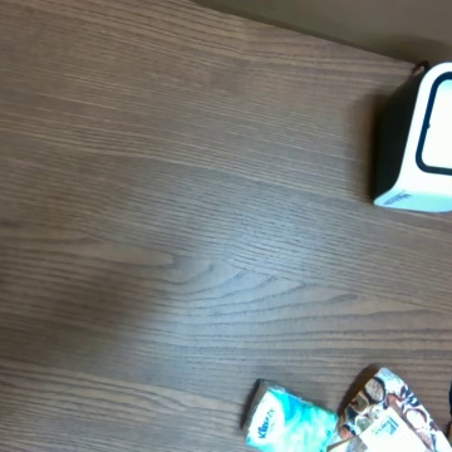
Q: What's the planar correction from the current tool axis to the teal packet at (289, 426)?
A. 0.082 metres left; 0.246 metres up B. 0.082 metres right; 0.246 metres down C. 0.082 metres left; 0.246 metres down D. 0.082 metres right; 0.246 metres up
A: B
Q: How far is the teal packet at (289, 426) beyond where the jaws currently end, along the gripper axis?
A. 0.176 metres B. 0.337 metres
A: A
